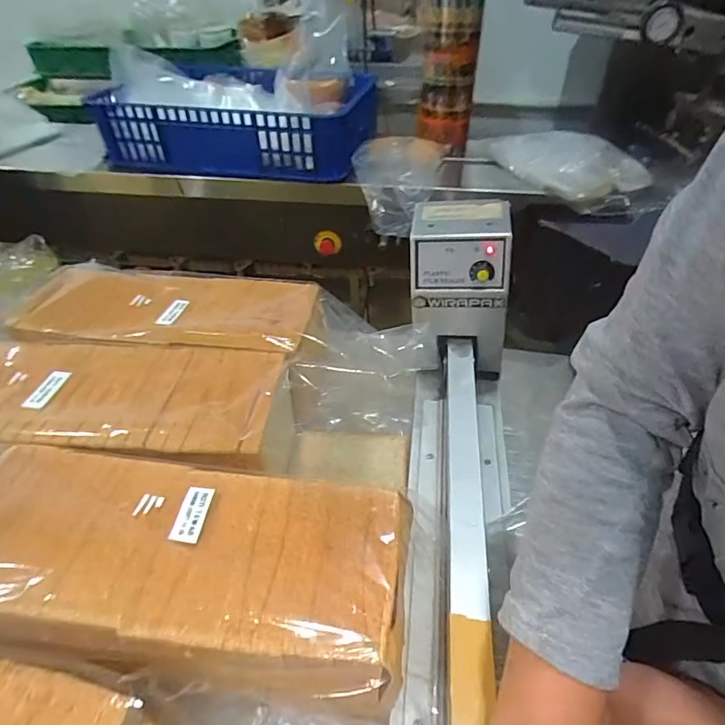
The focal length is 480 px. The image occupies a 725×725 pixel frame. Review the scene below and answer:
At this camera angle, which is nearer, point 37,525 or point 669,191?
point 37,525

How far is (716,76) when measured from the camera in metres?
0.963

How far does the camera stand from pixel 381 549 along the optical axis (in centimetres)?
33.7

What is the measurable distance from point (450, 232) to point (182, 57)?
46.29 inches

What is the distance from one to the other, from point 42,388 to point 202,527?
22.9cm

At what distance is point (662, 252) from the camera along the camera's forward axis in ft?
0.714

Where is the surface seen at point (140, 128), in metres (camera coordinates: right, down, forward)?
(-0.486, -0.513, 1.054)

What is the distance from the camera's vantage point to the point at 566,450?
263mm

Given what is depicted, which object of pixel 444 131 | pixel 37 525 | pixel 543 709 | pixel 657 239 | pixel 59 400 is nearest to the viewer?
pixel 657 239

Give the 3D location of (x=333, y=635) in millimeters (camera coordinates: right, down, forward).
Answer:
(-18, 166, 293)

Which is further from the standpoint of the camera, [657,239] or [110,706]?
[110,706]

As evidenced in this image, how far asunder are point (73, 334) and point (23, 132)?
115.8cm

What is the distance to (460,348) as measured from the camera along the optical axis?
1.808ft

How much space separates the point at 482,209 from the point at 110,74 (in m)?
1.250

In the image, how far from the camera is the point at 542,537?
26.7 centimetres

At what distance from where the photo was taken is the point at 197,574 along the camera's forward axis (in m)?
0.318

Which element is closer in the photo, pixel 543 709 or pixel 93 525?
pixel 543 709

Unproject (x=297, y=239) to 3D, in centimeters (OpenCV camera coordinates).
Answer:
(-17.4, -32.9, 128.5)

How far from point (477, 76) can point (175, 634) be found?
50.95 inches

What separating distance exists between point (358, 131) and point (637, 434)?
3.593 feet

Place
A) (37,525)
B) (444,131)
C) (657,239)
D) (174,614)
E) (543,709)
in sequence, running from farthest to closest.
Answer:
(444,131)
(37,525)
(174,614)
(543,709)
(657,239)

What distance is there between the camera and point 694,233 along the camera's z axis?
205mm

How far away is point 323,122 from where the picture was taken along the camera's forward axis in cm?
102.8
